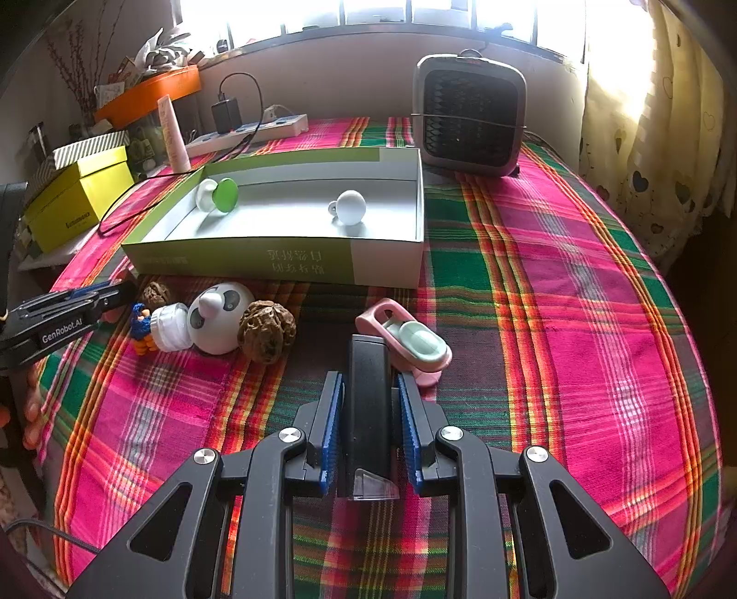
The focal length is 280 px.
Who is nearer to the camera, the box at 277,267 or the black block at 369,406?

The black block

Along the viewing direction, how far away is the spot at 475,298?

Around 0.160 m

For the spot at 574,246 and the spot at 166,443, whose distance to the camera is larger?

The spot at 574,246

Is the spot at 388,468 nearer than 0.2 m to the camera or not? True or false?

True

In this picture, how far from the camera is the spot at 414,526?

Around 0.087 m

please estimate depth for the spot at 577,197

Around 0.254 m

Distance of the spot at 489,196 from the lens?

Around 0.239 m

